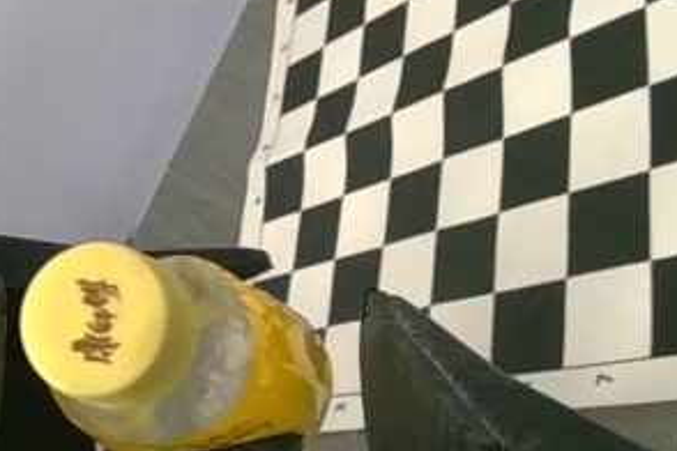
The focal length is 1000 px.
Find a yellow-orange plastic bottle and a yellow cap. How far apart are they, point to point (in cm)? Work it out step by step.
Yellow-orange plastic bottle: at (180, 362), depth ~ 18.9 cm
Yellow cap: at (107, 304), depth ~ 18.4 cm
Difference in the image plane ~ 1.8 cm
Depth difference = 18.9 - 18.4 = 0.5 cm
Distance = sqrt(difference in the image plane**2 + depth difference**2) = sqrt(1.8**2 + 0.5**2) = 1.9 cm
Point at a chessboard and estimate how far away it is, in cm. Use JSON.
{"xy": [526, 162], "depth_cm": 43.1}
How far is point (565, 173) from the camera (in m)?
0.41
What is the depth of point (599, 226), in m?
0.39
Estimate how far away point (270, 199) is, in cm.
60.0
